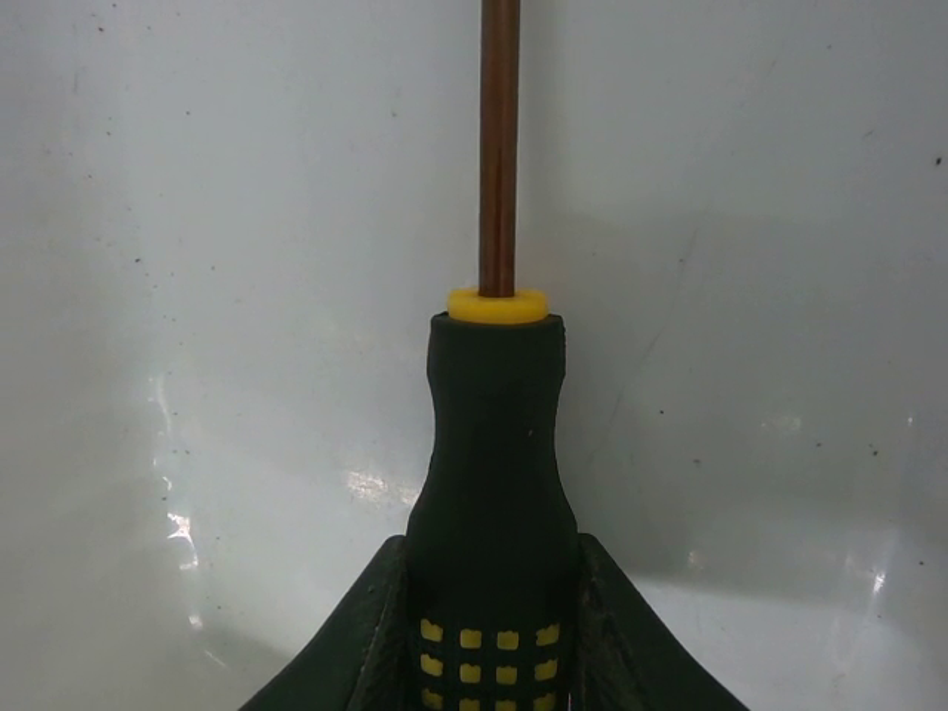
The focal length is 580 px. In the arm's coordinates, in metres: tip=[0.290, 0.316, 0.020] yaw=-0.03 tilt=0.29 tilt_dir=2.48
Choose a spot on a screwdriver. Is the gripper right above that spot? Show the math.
Screwdriver: at (492, 430)
Spot straight below the gripper: (491, 568)
Gap right in the picture ~ 0.003 m
Gap up in the picture ~ 0.029 m
Picture right, in the arm's axes = (cos(yaw), sin(yaw)) = (cos(-0.03), sin(-0.03)) = (1.000, -0.030)
Picture up, in the arm's axes = (-sin(yaw), cos(yaw)) = (0.030, 1.000)
Move = gap right * picture right + gap up * picture up = 0.003 * (1.000, -0.030) + 0.029 * (0.030, 1.000) = (0.004, 0.029) m
Target = tip + move = (0.290, 0.316) + (0.004, 0.029) = (0.294, 0.345) m
Distance to move = sqrt(0.004**2 + 0.029**2) = 0.029 m
Lined up (within 0.02 m)? 0.029 >= 0.02, so no
